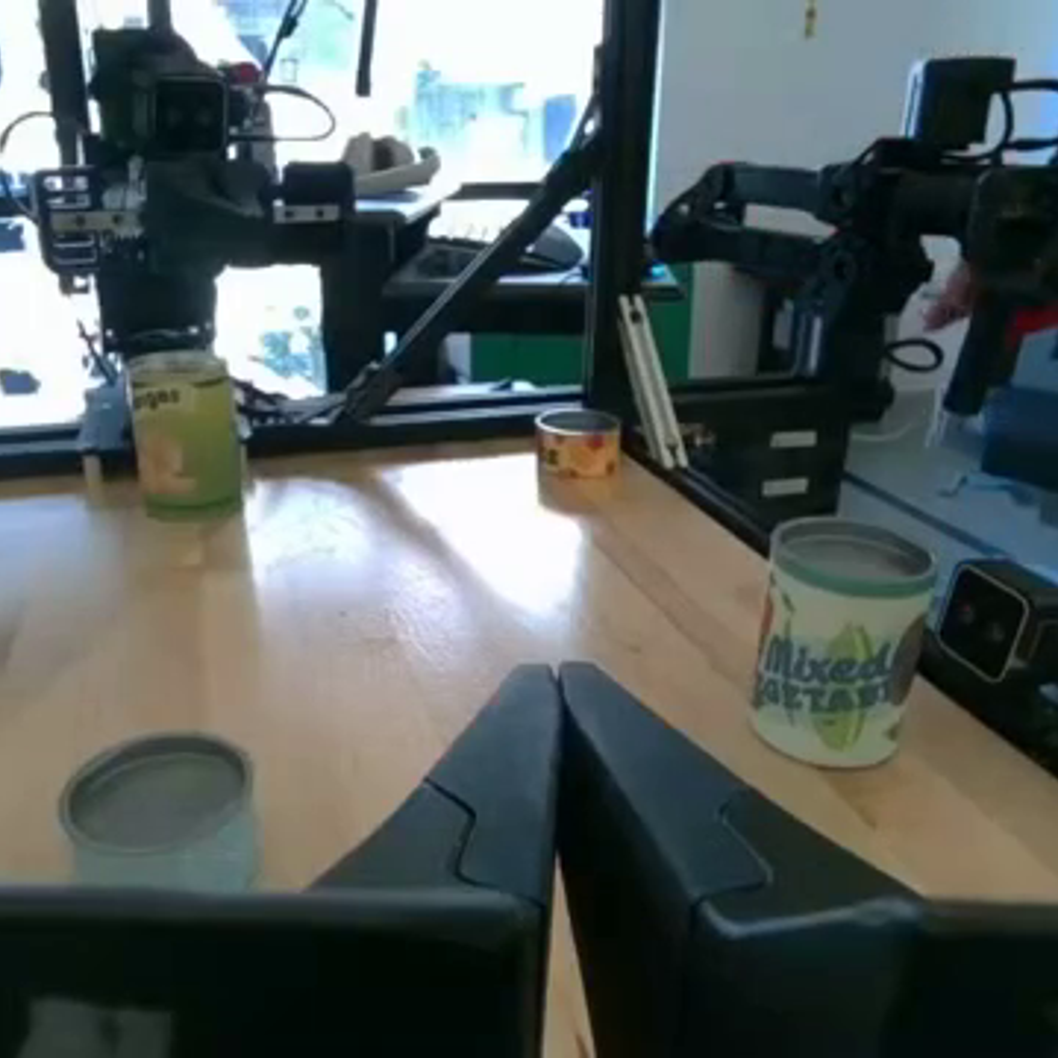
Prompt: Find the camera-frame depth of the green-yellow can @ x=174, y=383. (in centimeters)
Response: about 59.0 centimeters

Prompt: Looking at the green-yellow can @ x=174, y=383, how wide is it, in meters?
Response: about 0.065 meters

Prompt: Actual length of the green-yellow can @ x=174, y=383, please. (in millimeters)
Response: about 108 millimeters

